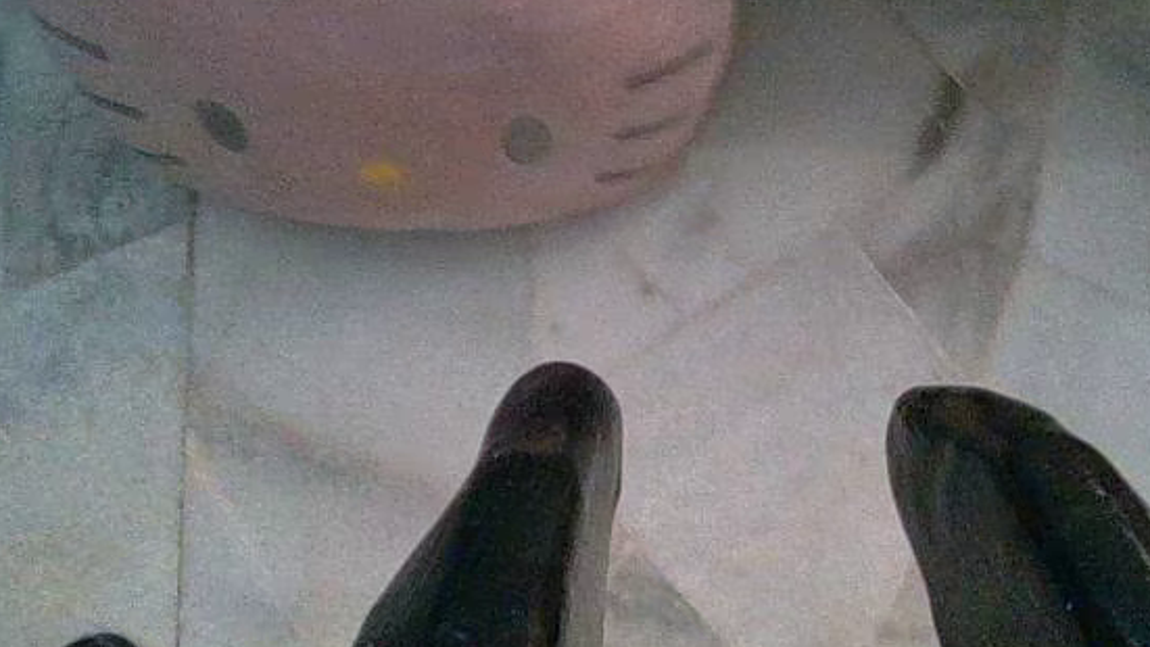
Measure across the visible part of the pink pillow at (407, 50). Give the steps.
Actual size ≈ 40.9 cm
Endpoints: (61, 50), (727, 50)
Size in pixels = 727 − 61 = 666 px
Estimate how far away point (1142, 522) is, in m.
0.066
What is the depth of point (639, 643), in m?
0.639
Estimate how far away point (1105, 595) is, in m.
0.061
